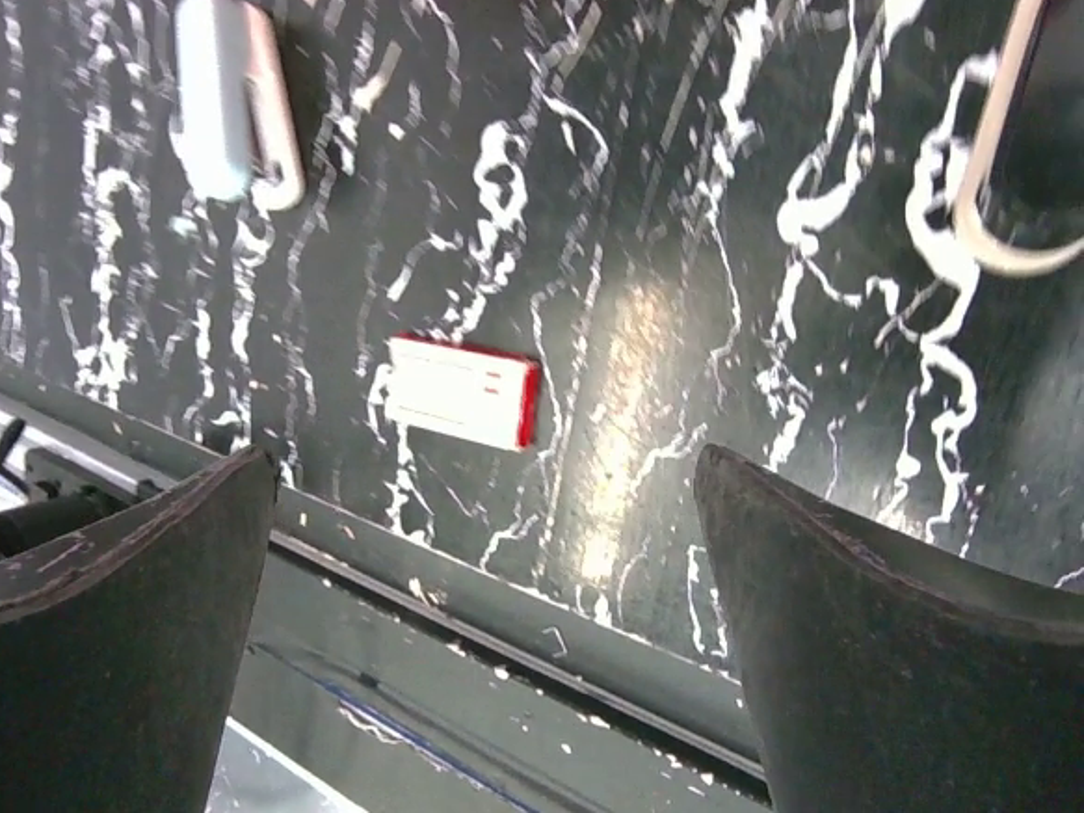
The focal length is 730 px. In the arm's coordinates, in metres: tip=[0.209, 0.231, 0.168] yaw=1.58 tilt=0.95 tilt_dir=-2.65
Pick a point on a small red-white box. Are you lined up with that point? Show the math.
Small red-white box: at (454, 389)
Spot straight below the gripper: (716, 400)
Offset right in the picture ~ -0.113 m
Offset up in the picture ~ 0.001 m
Picture right, in the arm's axes = (cos(yaw), sin(yaw)) = (cos(1.58), sin(1.58)) = (-0.009, 1.000)
Picture up, in the arm's axes = (-sin(yaw), cos(yaw)) = (-1.000, -0.009)
Move = offset right * picture right + offset up * picture up = -0.113 * (-0.009, 1.000) + 0.001 * (-1.000, -0.009) = (0.000, -0.113) m
Target = tip + move = (0.209, 0.231) + (0.000, -0.113) = (0.209, 0.118) m
Length of the move = sqrt(0.000**2 + (-0.113)**2) = 0.113 m
Lined up (within 0.02 m)? 0.113 >= 0.02, so no
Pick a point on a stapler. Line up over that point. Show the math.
Stapler: at (231, 125)
Spot straight below the gripper: (716, 400)
Offset right in the picture ~ -0.213 m
Offset up in the picture ~ 0.126 m
Picture right, in the arm's axes = (cos(yaw), sin(yaw)) = (cos(1.58), sin(1.58)) = (-0.009, 1.000)
Picture up, in the arm's axes = (-sin(yaw), cos(yaw)) = (-1.000, -0.009)
Move = offset right * picture right + offset up * picture up = -0.213 * (-0.009, 1.000) + 0.126 * (-1.000, -0.009) = (-0.124, -0.214) m
Target = tip + move = (0.209, 0.231) + (-0.124, -0.214) = (0.085, 0.017) m
Length of the move = sqrt((-0.124)**2 + (-0.214)**2) = 0.247 m
Lined up before moving (within 0.02 m)? 0.247 >= 0.02, so no
